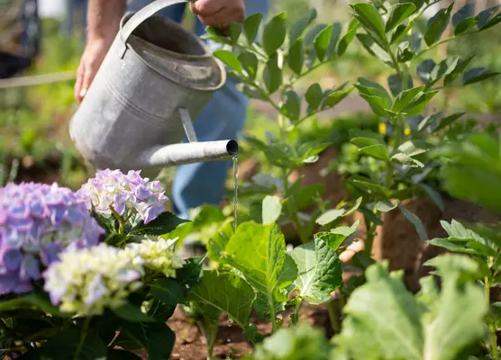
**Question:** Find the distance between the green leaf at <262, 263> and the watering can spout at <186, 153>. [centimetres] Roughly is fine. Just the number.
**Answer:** 28

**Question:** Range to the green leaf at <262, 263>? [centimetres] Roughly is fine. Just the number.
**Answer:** 145

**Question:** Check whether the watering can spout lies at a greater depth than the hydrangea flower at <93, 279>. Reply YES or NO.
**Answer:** YES

